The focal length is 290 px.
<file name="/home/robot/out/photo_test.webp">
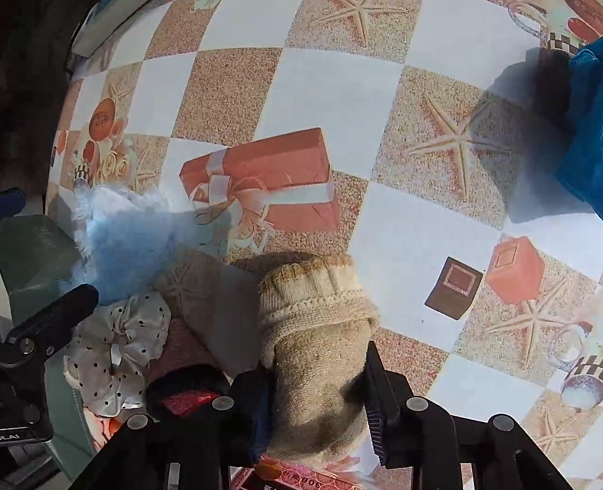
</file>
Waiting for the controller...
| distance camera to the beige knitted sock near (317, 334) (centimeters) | 8.8 |
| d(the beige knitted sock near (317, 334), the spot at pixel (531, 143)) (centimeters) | 12.6 |
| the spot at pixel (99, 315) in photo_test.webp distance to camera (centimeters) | 15.2 |
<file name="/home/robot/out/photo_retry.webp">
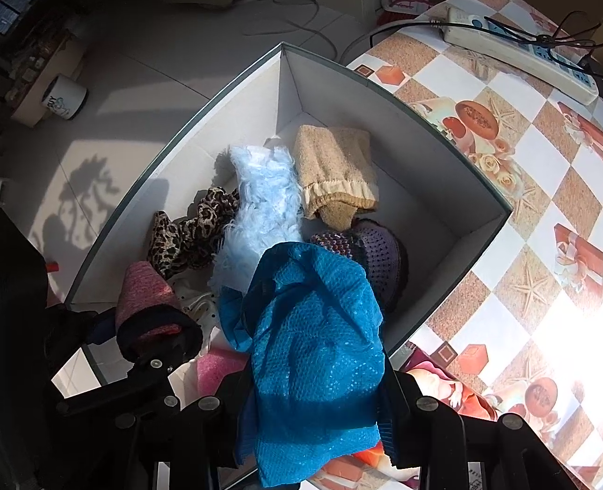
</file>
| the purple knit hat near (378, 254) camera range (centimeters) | 19.5 |
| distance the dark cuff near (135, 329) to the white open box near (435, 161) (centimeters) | 22.0 |
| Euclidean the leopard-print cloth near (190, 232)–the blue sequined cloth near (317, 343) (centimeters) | 17.4 |
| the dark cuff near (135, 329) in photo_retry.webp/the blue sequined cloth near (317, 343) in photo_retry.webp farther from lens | dark cuff |
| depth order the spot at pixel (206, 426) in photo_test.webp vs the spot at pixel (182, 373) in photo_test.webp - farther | spot at pixel (182, 373) in photo_test.webp |
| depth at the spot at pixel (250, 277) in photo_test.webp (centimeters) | 15.6 |
